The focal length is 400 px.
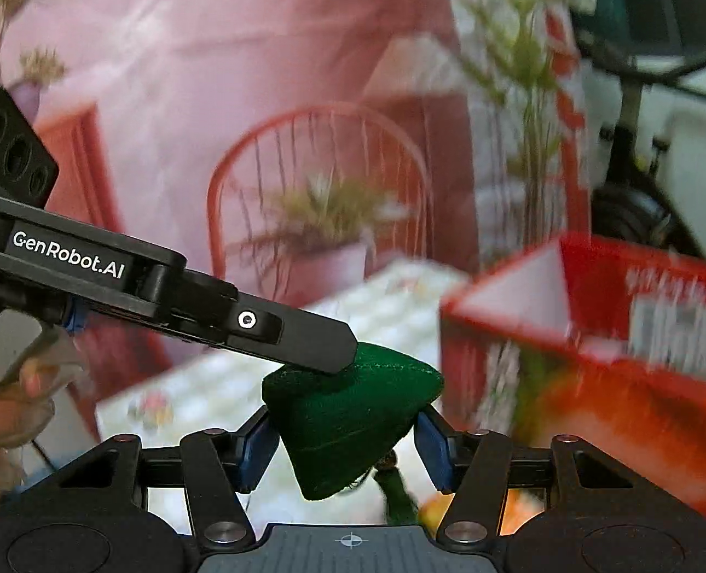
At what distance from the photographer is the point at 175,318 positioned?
11.4 cm

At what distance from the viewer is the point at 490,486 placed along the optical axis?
0.067 m

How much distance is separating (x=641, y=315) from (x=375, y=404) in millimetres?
380

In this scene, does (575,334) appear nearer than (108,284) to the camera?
No

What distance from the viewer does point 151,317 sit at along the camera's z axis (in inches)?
3.88

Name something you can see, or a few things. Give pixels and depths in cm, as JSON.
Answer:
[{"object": "pink printed backdrop", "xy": [256, 71], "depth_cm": 57.7}, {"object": "open red carton", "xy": [612, 372], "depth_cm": 19.7}]

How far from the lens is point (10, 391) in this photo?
0.114m

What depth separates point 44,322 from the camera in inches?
4.81

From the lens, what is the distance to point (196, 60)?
0.534 metres

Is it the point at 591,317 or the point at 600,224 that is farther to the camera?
the point at 600,224

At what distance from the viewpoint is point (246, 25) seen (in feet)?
1.789

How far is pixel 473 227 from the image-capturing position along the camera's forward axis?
2.731 ft

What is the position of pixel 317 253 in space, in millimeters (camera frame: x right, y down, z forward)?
(-62, -58, 709)

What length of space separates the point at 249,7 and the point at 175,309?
643 millimetres

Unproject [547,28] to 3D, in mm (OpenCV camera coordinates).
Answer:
(463, -626, 751)

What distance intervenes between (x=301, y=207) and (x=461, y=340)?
1.475ft

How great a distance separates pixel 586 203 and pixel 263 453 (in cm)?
108.8

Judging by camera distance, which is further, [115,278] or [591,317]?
[591,317]
